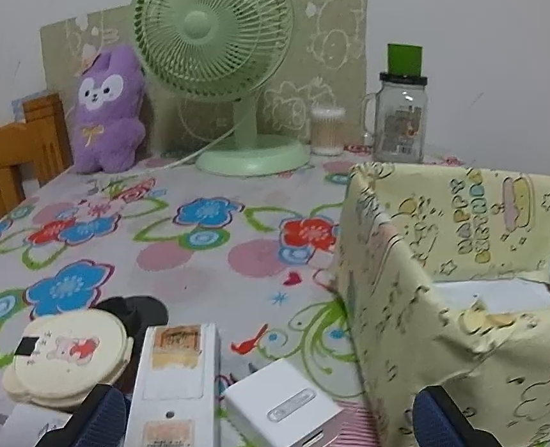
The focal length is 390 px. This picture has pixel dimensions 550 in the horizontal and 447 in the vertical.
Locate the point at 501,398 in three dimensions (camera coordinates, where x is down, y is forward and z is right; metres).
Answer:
(0.058, 0.112, 0.081)

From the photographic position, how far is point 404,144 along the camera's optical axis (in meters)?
0.548

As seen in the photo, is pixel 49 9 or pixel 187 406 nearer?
pixel 187 406

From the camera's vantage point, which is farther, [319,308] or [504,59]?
[504,59]

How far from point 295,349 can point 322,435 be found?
7.5 centimetres

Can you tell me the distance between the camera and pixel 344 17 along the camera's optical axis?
607 mm

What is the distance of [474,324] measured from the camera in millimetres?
104

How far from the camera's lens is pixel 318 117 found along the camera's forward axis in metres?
0.611

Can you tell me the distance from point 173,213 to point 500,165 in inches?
25.13

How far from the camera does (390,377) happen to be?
0.470 feet

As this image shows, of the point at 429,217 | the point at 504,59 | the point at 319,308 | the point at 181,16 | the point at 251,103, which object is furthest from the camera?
the point at 504,59

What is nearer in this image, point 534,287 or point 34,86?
point 534,287

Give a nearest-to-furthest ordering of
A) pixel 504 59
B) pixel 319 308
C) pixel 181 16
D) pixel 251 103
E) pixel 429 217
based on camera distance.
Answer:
pixel 429 217 → pixel 319 308 → pixel 181 16 → pixel 251 103 → pixel 504 59

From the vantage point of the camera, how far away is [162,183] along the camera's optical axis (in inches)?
21.10

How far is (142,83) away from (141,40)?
147mm

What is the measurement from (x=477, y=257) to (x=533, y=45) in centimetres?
61.8

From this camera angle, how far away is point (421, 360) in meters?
0.121

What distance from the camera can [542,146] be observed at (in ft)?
2.220

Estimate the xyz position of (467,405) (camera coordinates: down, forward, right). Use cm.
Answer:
(6.1, 11.5, 6.8)

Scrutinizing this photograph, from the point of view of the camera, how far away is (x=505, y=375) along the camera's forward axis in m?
0.107

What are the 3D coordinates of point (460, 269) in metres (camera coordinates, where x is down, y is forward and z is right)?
(0.030, 0.266, 0.137)

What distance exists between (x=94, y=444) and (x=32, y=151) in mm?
742

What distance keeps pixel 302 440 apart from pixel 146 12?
49.7 cm
